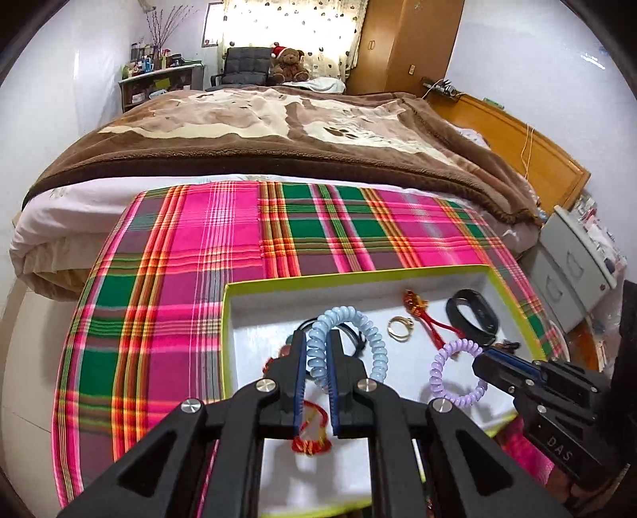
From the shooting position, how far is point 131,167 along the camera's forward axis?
0.345m

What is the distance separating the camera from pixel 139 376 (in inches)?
5.14

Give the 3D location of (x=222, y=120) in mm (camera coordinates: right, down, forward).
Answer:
(-307, -512, 659)

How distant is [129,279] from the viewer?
0.179 m

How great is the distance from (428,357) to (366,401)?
13.7 cm

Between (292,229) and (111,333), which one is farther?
(292,229)

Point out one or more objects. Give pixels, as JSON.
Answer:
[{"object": "blue coil band", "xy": [345, 346]}]

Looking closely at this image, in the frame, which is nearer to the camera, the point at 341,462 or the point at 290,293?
the point at 341,462

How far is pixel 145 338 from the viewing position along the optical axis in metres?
0.151

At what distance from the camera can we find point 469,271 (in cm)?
22.7

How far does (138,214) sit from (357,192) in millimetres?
296

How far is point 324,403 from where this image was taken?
14.6 centimetres

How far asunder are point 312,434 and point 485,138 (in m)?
1.742

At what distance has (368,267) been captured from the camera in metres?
0.241

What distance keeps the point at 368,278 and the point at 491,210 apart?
0.619 meters

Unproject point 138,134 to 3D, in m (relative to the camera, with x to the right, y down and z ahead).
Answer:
(-0.478, -0.381, 0.454)

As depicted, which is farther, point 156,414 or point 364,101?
point 364,101

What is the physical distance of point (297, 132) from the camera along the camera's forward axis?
63.7 cm
